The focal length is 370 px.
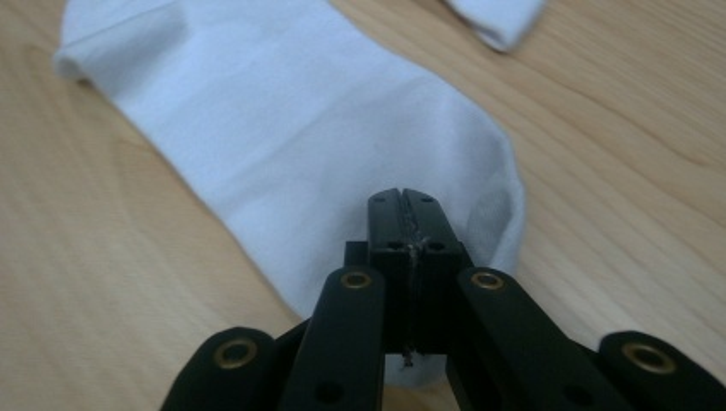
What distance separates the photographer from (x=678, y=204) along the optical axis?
0.390ft

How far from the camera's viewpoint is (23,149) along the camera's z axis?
0.416ft

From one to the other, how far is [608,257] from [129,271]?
147mm

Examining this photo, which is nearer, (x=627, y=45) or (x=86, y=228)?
(x=86, y=228)

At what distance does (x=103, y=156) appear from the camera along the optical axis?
126 mm

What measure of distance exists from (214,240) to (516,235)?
0.089 meters

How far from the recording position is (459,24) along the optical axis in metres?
0.143

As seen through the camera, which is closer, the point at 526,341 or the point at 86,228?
the point at 526,341

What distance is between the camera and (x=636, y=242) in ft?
0.377

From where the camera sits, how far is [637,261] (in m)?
0.113

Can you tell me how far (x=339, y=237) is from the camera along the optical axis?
0.097m

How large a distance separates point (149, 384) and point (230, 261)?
0.129 feet

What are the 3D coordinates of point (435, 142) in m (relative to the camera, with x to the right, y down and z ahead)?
(0.021, -0.018, 0.108)

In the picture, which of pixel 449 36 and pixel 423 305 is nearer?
pixel 423 305

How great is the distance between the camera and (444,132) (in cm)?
10.8

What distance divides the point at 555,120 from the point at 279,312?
0.111 m

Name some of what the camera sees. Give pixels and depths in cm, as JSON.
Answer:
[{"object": "folded sock", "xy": [495, 17], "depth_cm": 13.5}]

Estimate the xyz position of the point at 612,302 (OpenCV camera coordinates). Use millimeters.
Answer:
(74, 29, 109)
